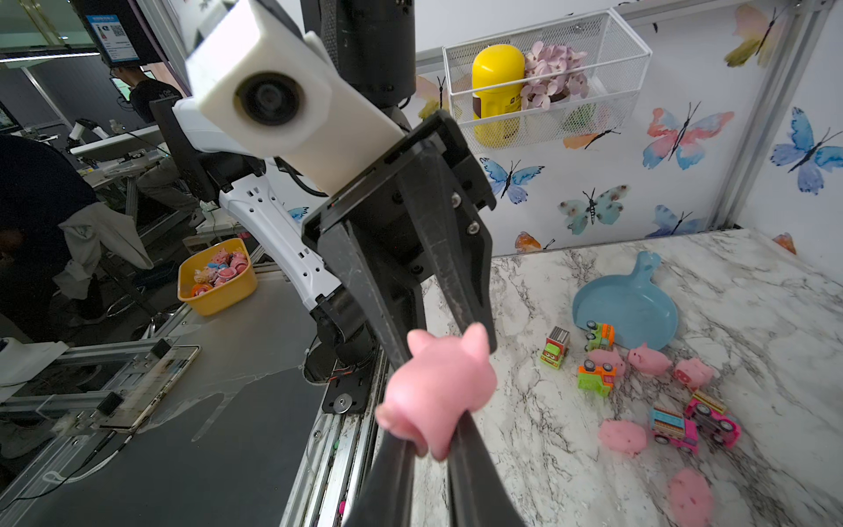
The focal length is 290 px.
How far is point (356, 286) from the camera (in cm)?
12.0
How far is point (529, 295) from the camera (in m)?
0.579
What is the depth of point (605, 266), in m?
0.598
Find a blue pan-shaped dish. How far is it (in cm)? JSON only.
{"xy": [621, 301], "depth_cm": 51.5}
